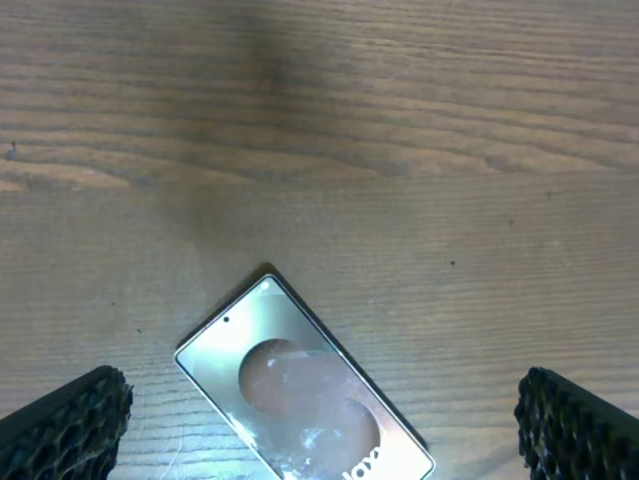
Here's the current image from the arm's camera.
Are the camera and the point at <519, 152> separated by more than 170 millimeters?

Yes.

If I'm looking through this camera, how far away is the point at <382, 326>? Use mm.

281 millimeters.

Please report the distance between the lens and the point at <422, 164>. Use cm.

29.7 centimeters.

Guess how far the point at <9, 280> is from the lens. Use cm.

25.1 centimeters.

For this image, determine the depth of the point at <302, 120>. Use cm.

28.7 centimeters.

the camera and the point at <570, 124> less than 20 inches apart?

Yes.

